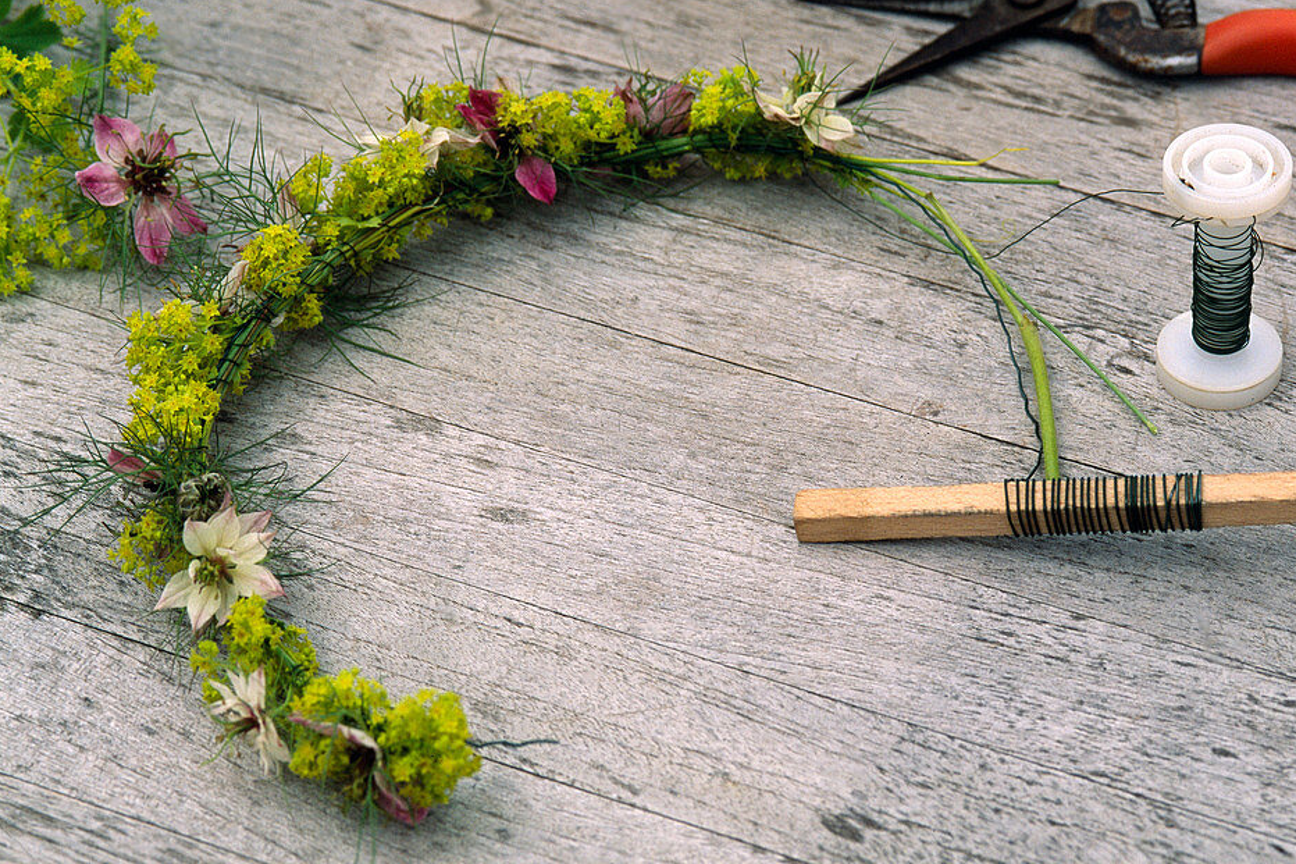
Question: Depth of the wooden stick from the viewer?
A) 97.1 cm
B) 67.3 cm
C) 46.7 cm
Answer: C

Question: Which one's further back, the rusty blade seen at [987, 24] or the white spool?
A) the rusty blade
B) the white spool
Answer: A

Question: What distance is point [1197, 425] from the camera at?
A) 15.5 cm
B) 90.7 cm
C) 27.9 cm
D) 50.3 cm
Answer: D

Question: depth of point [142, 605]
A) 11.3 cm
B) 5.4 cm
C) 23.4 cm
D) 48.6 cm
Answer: D

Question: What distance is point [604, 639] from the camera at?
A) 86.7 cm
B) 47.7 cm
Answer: B

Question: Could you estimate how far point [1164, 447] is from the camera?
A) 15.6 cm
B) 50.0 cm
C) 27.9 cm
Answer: B

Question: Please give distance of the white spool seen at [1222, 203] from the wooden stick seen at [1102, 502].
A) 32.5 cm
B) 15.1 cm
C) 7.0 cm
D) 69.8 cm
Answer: C

